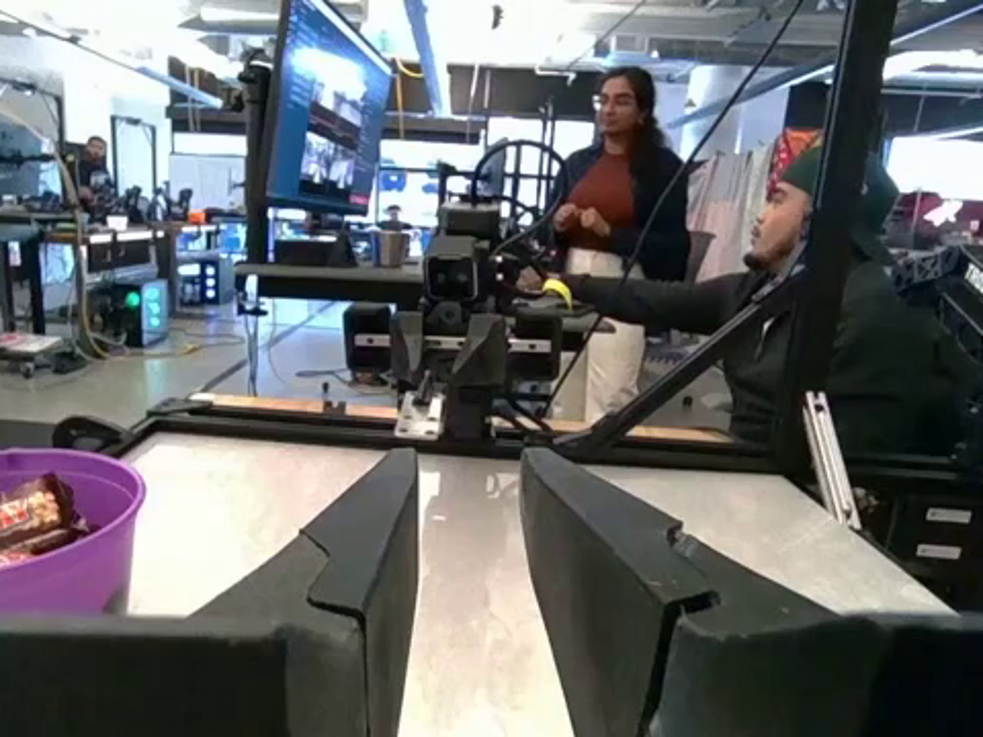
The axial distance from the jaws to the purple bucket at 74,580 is 5.9 in.
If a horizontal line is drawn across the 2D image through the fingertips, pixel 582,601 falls below it.
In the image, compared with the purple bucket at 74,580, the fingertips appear higher.
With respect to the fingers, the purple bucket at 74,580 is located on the left.
